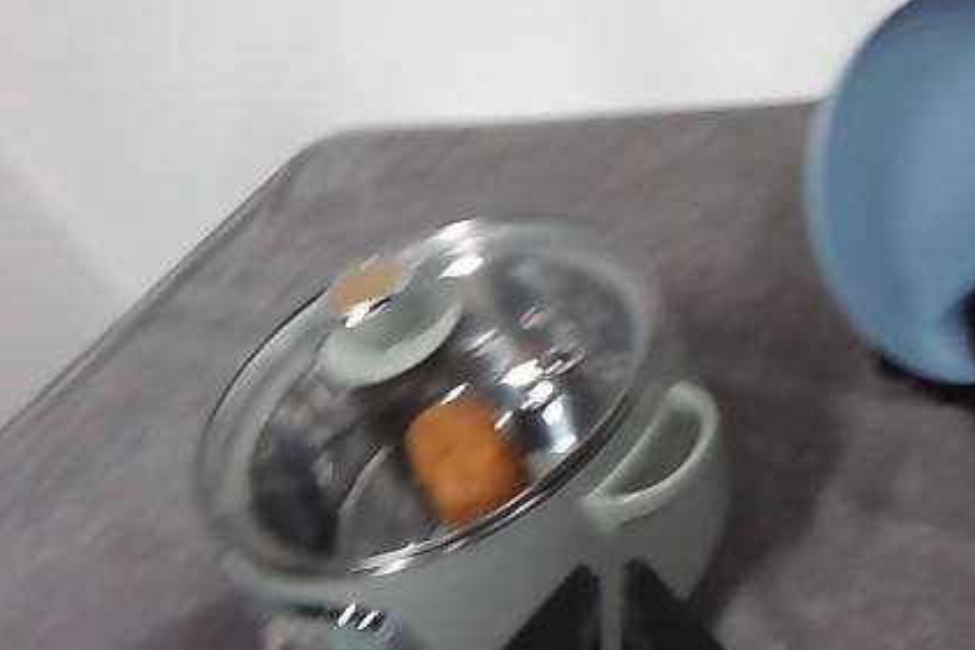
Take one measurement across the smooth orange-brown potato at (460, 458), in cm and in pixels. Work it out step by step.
True size ≈ 4.7 cm
Opposite edges: (419, 479), (504, 437)
Size in the image = √((504 − 419)² + (479 − 437)²) = 95 px
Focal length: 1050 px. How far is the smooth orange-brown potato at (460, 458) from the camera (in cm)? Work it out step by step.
Depth = focal length × true size / size in the image = 1050 × 4.7 / 95 = 51.9 cm
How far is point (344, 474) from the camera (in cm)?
57.6
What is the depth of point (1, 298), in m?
1.492
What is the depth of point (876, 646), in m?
0.472
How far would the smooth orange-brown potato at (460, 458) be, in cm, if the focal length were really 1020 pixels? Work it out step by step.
Depth = focal length × true size / size in the image = 1020 × 4.7 / 95 = 50.5 cm
